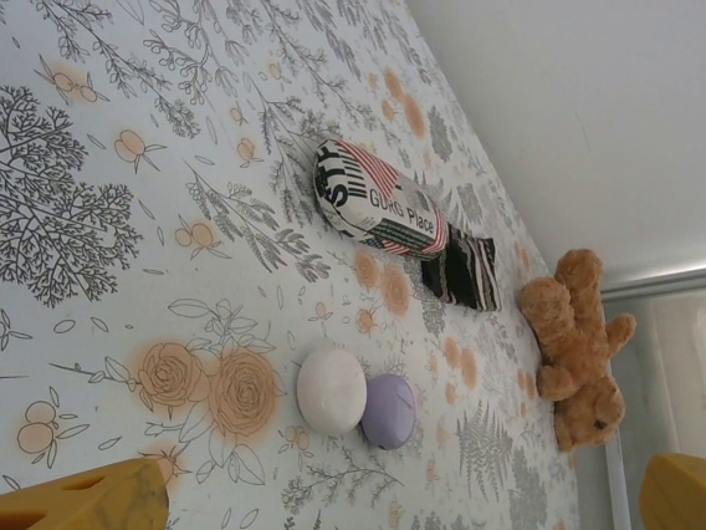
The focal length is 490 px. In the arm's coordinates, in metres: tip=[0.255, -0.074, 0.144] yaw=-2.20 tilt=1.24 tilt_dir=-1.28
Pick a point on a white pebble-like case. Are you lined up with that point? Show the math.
White pebble-like case: at (332, 390)
Spot straight below the gripper: (45, 496)
Error right in the picture ≈ 0.120 m
Error up in the picture ≈ 0.055 m
Picture right, in the arm's axes = (cos(yaw), sin(yaw)) = (cos(-2.20), sin(-2.20)) = (-0.589, -0.808)
Picture up, in the arm's axes = (-sin(yaw), cos(yaw)) = (0.808, -0.589)
Move = error right * picture right + error up * picture up = 0.120 * (-0.589, -0.808) + 0.055 * (0.808, -0.589) = (-0.026, -0.129) m
New position = tip + move = (0.255, -0.074) + (-0.026, -0.129) = (0.229, -0.203) m
Length of the move = sqrt((-0.026)^2 + (-0.129)^2) = 0.132 m
Lined up (within 0.02 m)? 0.132 >= 0.02, so no
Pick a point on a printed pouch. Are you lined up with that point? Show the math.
Printed pouch: at (379, 209)
Spot straight below the gripper: (45, 496)
Error right in the picture ≈ 0.137 m
Error up in the picture ≈ 0.172 m
Picture right, in the arm's axes = (cos(yaw), sin(yaw)) = (cos(-2.20), sin(-2.20)) = (-0.589, -0.808)
Picture up, in the arm's axes = (-sin(yaw), cos(yaw)) = (0.808, -0.589)
Move = error right * picture right + error up * picture up = 0.137 * (-0.589, -0.808) + 0.172 * (0.808, -0.589) = (0.058, -0.212) m
New position = tip + move = (0.255, -0.074) + (0.058, -0.212) = (0.313, -0.286) m
Length of the move = sqrt(0.058^2 + (-0.212)^2) = 0.220 m
Lined up (within 0.02 m)? 0.220 >= 0.02, so no
